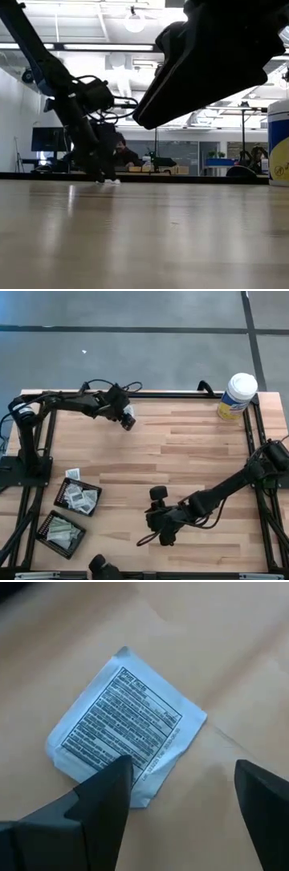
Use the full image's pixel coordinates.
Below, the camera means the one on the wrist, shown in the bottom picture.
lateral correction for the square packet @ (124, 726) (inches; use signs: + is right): -1.0
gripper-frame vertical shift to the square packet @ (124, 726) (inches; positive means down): -0.8
